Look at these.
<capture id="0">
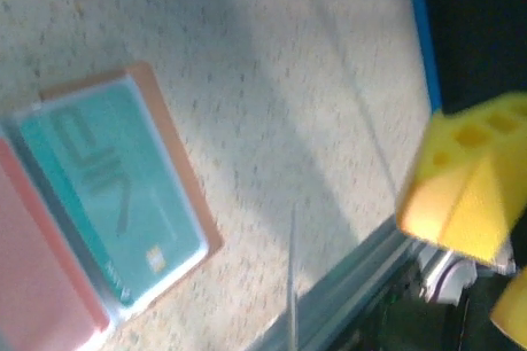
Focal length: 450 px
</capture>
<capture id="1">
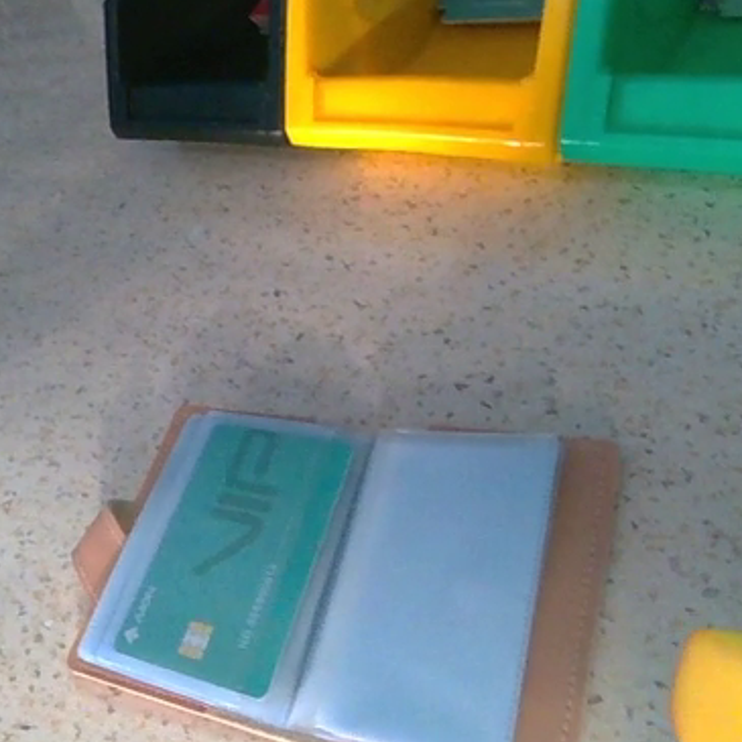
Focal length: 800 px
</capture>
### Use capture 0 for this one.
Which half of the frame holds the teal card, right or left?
left

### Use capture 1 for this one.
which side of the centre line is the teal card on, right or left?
left

